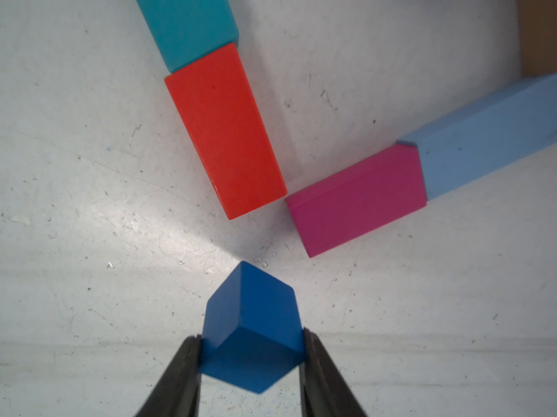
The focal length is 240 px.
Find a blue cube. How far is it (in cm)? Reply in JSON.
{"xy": [251, 316], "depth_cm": 8.1}
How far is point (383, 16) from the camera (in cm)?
10.0
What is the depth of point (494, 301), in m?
0.154
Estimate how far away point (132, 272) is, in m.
0.133
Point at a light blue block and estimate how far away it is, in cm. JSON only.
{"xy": [486, 136], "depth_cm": 10.5}
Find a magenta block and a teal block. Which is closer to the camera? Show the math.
Magenta block: pixel (357, 198), depth ≈ 11.0 cm
Teal block: pixel (192, 29), depth ≈ 8.7 cm
Compare the depths: 8.7 < 11.0
Answer: teal block
